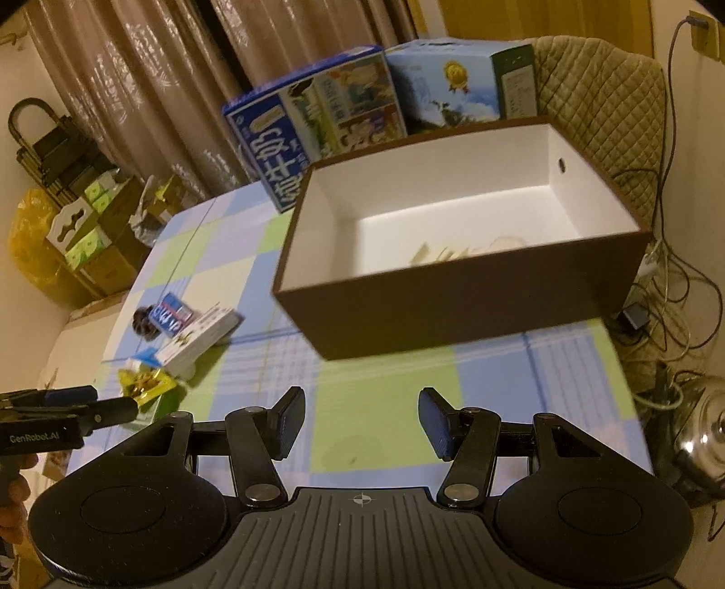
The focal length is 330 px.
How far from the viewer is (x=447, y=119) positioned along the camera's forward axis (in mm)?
495

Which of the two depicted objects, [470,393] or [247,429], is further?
[470,393]

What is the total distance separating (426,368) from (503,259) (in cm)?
14.0

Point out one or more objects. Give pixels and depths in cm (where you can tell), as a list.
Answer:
- brown box (452, 308): 29.2 cm
- metal kettle (703, 440)

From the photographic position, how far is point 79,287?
4.128 feet

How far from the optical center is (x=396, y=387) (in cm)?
33.1

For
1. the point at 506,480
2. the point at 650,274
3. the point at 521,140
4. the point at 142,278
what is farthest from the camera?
the point at 142,278

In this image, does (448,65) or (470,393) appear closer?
(470,393)

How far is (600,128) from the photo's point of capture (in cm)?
50.1

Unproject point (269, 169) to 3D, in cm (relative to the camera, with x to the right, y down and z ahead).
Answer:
(-15.6, -24.8, 52.9)

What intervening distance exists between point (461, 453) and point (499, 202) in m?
0.450

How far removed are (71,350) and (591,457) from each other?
1.780 metres

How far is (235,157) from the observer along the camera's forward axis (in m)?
1.571

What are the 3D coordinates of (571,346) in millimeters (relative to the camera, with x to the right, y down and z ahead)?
(208, 31, 292)

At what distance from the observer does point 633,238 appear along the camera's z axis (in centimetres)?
20.9

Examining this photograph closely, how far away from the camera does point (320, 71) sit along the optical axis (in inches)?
16.99

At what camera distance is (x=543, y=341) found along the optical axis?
306 mm

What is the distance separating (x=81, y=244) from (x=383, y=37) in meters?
1.439
